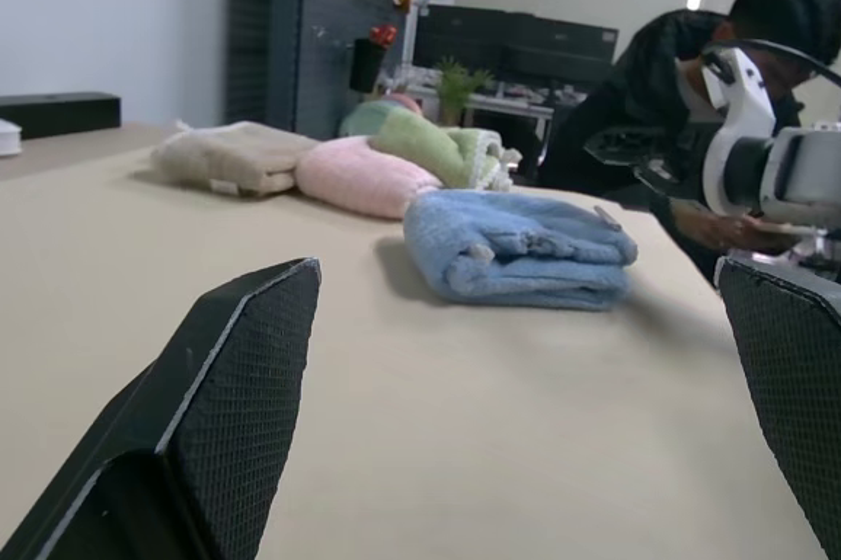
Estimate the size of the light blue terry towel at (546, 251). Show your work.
Physical span ≈ 15.8 cm
Opposite edges: (406, 243), (634, 257)
Span in the image = √((634 − 406)² + (257 − 243)²) = 228 px
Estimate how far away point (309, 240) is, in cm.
43.1
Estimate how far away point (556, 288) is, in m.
0.373
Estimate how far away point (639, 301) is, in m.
0.414
